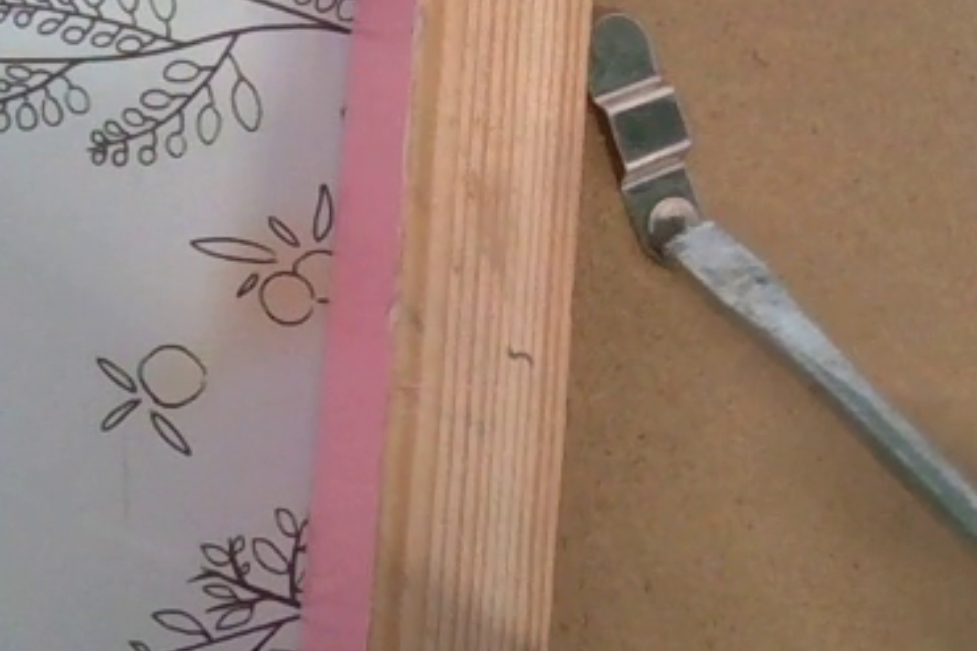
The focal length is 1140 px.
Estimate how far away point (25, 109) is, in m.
0.099
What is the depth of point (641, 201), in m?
0.109
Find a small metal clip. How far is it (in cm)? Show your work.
Location: (630, 93)
Opposite edges: (607, 13), (677, 231)
Apparent size = sqrt((677 - 607)^2 + (231 - 13)^2) = 229 px
Real size ≈ 2.2 cm
Distance = focal length * real size / apparent size = 1140 * 2.2 / 229 = 11.0 cm
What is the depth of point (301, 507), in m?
0.105
